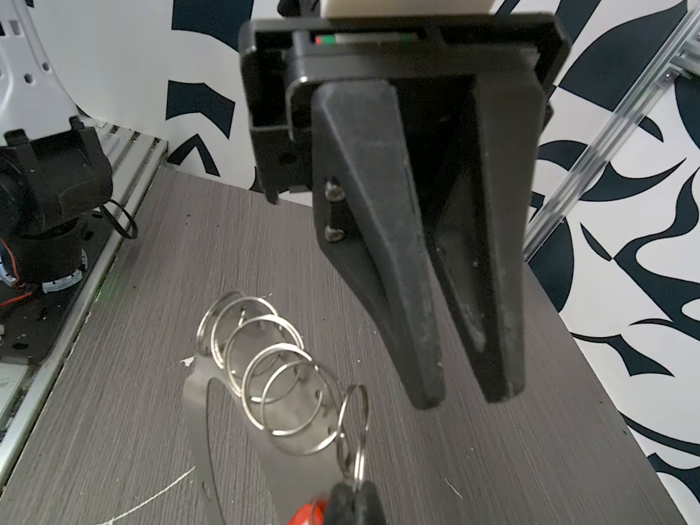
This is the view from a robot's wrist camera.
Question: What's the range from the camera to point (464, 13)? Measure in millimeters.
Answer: Roughly 124 mm.

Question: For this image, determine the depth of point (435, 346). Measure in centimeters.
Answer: Roughly 9.2 cm.

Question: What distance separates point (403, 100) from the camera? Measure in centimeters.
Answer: Roughly 11.4 cm.

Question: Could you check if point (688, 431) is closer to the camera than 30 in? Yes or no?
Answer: Yes.

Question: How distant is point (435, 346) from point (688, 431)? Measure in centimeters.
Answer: Roughly 64.4 cm.

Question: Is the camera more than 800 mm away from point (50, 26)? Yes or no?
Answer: No.

